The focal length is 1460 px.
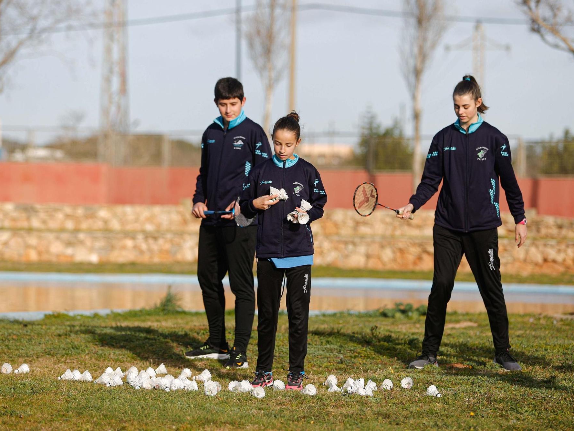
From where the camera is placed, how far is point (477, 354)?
1245 cm

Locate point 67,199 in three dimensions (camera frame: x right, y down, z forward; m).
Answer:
(-8.01, -0.56, 53.23)

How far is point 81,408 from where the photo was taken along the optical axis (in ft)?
27.4

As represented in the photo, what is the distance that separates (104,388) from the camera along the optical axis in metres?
9.46

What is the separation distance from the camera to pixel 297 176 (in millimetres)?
9929

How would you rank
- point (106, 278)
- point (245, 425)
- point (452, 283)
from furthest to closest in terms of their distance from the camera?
point (106, 278), point (452, 283), point (245, 425)

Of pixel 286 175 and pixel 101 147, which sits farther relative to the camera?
pixel 101 147

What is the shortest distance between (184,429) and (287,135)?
9.03 feet

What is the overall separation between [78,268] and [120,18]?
29.8 m

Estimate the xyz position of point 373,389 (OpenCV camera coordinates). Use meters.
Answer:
(0.57, 1.13, 9.50)

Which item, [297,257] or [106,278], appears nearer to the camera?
[297,257]

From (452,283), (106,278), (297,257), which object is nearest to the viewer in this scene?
(297,257)

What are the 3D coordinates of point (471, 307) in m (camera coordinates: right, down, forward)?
(2.96, 1.47, 23.43)

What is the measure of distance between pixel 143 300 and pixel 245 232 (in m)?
12.3

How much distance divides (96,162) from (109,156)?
0.66 metres

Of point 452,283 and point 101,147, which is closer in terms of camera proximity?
point 452,283

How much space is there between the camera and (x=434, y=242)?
11482mm

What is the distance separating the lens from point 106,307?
2181 centimetres

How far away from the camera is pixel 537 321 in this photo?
17316mm

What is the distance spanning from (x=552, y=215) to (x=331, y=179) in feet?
26.9

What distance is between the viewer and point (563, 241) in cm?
3466

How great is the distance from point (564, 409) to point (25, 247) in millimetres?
28801

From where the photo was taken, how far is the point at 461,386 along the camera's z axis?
970 centimetres
